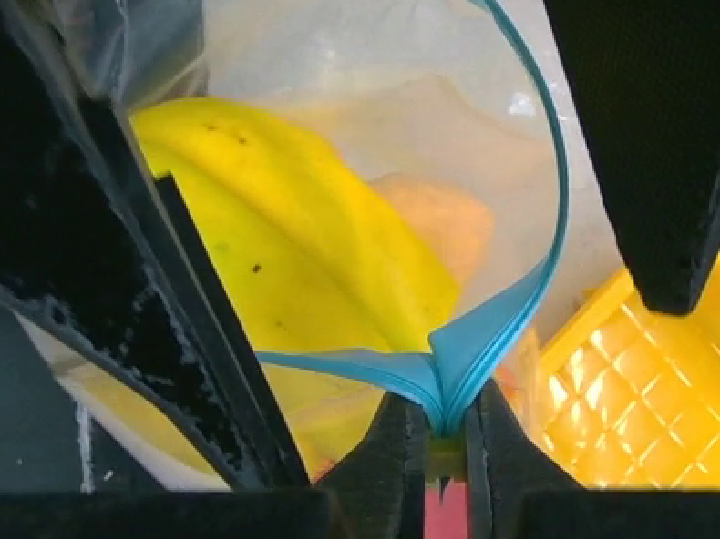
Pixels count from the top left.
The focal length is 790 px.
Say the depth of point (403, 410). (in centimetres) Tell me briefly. Maybe 10.4 centimetres.
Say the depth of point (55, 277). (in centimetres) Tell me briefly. Maybe 7.0 centimetres.
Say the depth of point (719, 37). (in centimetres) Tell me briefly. Maybe 8.7 centimetres.
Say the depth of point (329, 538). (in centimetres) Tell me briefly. Maybe 3.5 centimetres.
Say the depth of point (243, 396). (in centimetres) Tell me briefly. Maybe 9.2 centimetres.
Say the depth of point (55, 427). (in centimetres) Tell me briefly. Maybe 41.5 centimetres.
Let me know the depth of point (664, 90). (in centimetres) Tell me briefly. 10.0 centimetres or so.
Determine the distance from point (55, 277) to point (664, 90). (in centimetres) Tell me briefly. Somewhere around 7.7 centimetres.
